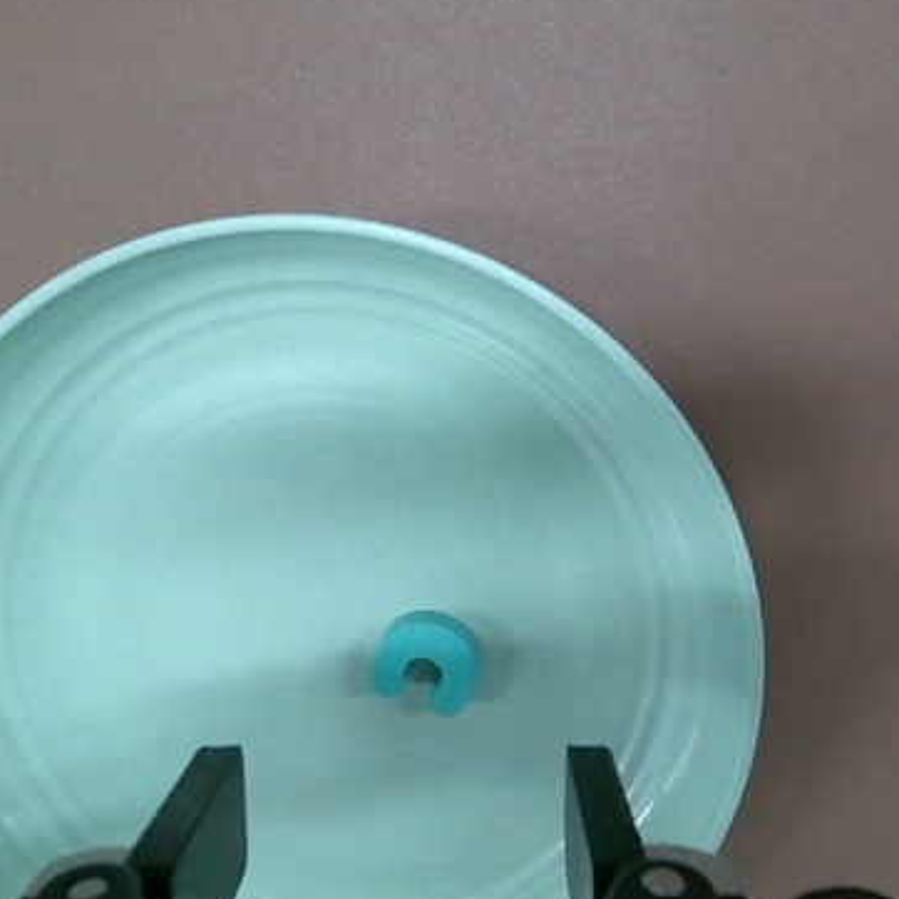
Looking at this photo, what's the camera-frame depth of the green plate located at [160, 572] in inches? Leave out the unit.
9.0
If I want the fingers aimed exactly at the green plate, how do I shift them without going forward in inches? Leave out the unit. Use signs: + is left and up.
[2.4, 0.9]
